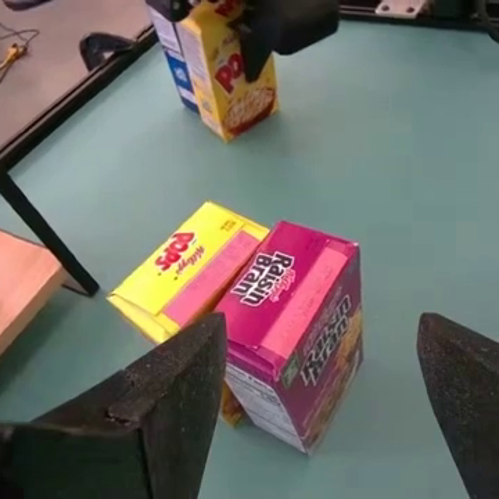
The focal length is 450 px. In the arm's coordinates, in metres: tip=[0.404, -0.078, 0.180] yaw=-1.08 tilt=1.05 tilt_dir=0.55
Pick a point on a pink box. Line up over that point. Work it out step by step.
Pink box: pixel (300, 333)
Spot straight below the gripper: (332, 498)
Gap right in the image ≈ -0.009 m
Gap up in the image ≈ 0.036 m
Image right, in the arm's axes = (cos(yaw), sin(yaw)) = (cos(-1.08), sin(-1.08)) = (0.471, -0.882)
Image up, in the arm's axes = (-sin(yaw), cos(yaw)) = (0.882, 0.471)
Move = gap right × image right + gap up × image up = -0.009 × (0.471, -0.882) + 0.036 × (0.882, 0.471) = (0.028, 0.025) m
Goal = tip + move = (0.404, -0.078) + (0.028, 0.025) = (0.432, -0.053) m
Distance to move = √(0.028² + 0.025²) = 0.038 m
Already lined up (within 0.02 m)? 0.038 ≥ 0.02, so no
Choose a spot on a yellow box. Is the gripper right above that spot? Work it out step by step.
Yellow box: pixel (180, 262)
Spot straight below the gripper: (332, 498)
Gap right in the image ≈ -0.064 m
Gap up in the image ≈ 0.075 m
Image right, in the arm's axes = (cos(yaw), sin(yaw)) = (cos(-1.08), sin(-1.08)) = (0.471, -0.882)
Image up, in the arm's axes = (-sin(yaw), cos(yaw)) = (0.882, 0.471)
Move = gap right × image right + gap up × image up = -0.064 × (0.471, -0.882) + 0.075 × (0.882, 0.471) = (0.036, 0.092) m
Goal = tip + move = (0.404, -0.078) + (0.036, 0.092) = (0.440, 0.014) m
Distance to move = √(0.036² + 0.092²) = 0.099 m
Lined up (within 0.02 m)? 0.099 ≥ 0.02, so no
